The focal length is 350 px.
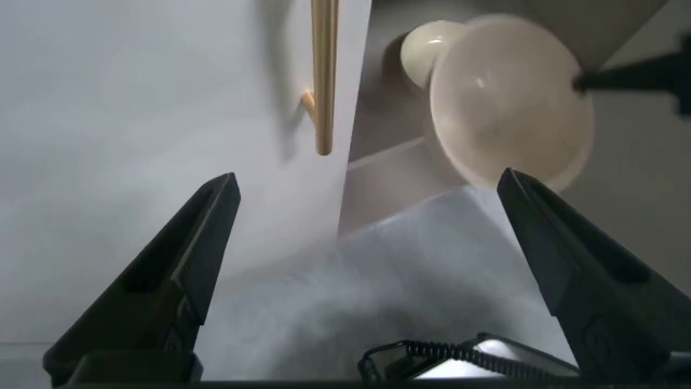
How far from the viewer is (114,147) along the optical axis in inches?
7.44

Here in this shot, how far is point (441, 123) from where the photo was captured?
0.310 metres

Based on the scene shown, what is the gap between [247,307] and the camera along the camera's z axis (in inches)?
28.03

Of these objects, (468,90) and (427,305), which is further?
(427,305)

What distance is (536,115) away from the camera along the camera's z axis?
32.8cm

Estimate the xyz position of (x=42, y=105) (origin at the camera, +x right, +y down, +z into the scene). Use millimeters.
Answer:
(-128, -40, 148)

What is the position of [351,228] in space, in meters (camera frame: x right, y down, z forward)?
(0.013, 0.055, 0.661)

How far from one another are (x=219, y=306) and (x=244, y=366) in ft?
0.416

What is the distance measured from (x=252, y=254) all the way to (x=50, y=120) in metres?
0.348

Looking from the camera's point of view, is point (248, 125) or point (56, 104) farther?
point (248, 125)

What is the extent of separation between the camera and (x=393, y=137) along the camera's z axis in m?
0.448

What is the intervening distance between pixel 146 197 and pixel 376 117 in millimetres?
292

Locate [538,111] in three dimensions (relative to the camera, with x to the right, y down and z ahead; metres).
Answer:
(0.182, -0.082, 0.328)

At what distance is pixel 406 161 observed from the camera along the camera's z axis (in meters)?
0.722

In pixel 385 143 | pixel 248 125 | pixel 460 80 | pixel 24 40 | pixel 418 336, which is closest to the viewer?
pixel 24 40

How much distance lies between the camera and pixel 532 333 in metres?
0.769

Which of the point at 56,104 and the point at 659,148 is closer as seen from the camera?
the point at 56,104

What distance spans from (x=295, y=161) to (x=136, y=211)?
12.5 centimetres

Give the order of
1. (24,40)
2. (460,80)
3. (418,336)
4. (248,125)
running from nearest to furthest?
1. (24,40)
2. (248,125)
3. (460,80)
4. (418,336)

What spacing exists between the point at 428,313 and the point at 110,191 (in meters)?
0.672

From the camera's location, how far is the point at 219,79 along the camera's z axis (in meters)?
0.180

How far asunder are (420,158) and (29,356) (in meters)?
0.687

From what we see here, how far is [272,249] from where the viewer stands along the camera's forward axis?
501mm
